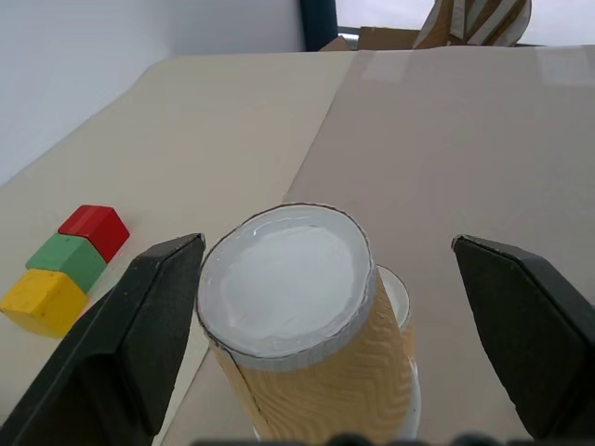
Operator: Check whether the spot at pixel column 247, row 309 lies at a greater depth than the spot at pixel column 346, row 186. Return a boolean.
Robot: false
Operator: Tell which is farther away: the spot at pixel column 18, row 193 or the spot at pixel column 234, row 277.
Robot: the spot at pixel column 18, row 193
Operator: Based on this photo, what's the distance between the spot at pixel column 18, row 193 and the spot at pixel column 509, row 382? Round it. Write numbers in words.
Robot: fifty-six centimetres
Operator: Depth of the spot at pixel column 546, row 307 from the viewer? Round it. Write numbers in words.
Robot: seven centimetres
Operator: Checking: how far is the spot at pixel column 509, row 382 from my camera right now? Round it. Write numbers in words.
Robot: eight centimetres
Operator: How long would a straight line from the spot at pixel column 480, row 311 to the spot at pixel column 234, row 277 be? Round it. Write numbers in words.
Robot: seven centimetres
